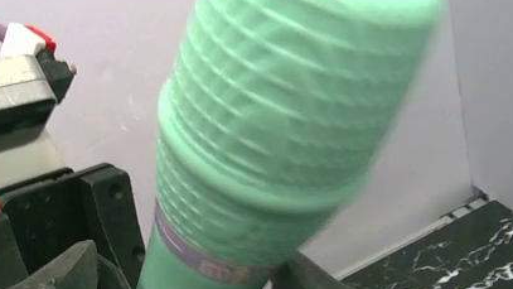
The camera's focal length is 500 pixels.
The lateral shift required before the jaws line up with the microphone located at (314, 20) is 0.8 inches to the right.
